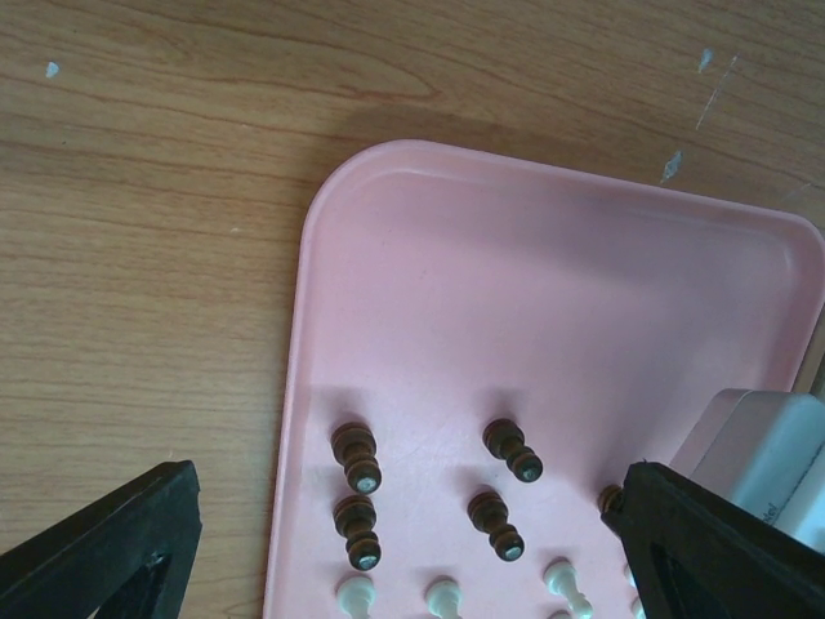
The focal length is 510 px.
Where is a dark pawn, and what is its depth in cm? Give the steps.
Position in the image: (503, 435)
Endpoints: (490, 423), (537, 478)
Span in the image = √((537 − 490)² + (478 − 423)²) = 72 px
True span ≈ 2.8 cm
Distance = focal length × true span ÷ span in the image = 510 × 2.8 ÷ 72 = 19.8 cm
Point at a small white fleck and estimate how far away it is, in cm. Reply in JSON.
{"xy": [672, 167], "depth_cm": 19.3}
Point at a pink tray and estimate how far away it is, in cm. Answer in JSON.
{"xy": [477, 286], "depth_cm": 18.3}
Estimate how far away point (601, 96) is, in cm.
17.7
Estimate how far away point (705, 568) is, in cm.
7.0
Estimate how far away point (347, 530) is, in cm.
18.4
